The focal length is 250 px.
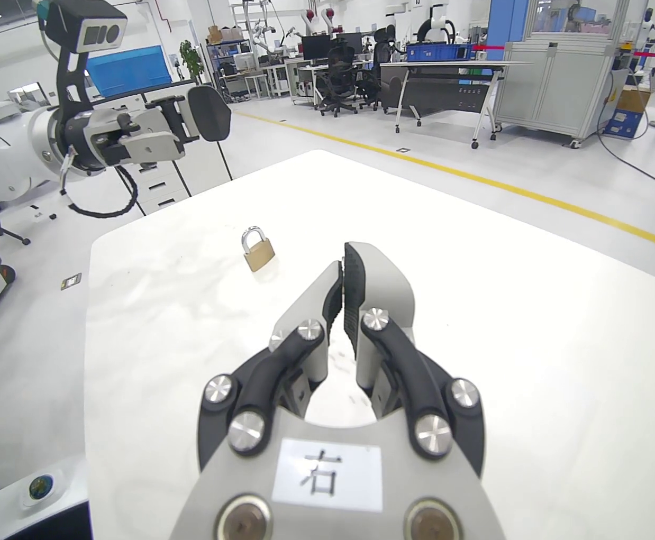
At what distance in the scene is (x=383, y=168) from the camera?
2.350 m

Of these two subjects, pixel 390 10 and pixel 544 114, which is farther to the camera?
pixel 390 10

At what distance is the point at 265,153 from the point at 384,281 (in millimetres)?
3509

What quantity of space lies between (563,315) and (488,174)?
2205 mm

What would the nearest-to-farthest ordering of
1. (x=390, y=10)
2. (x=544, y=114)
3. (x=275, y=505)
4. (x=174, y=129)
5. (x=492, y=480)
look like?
1. (x=275, y=505)
2. (x=492, y=480)
3. (x=174, y=129)
4. (x=544, y=114)
5. (x=390, y=10)

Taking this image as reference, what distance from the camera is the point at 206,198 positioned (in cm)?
59.8

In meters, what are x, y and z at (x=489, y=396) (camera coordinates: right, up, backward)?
(0.138, -0.107, -0.211)

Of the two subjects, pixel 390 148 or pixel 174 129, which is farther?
pixel 390 148

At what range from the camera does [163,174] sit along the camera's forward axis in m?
1.919

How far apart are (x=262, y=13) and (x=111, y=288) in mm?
7328

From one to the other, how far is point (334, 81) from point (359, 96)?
23.26 inches

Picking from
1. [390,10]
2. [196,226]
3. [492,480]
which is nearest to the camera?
[492,480]

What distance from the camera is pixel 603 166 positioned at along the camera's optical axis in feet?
6.123

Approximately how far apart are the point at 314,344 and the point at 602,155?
3304 mm

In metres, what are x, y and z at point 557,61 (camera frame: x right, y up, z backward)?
(2.113, 1.902, -1.994)

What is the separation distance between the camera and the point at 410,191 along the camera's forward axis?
485 millimetres

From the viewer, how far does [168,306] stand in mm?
358

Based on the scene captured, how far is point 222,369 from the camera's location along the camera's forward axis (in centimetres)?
27.4

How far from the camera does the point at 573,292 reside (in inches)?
10.59

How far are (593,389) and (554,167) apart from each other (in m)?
2.575

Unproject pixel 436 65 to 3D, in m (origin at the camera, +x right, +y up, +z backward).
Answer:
(1.122, 2.097, -2.401)

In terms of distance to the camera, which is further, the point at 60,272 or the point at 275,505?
the point at 60,272

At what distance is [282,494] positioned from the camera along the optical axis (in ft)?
0.164
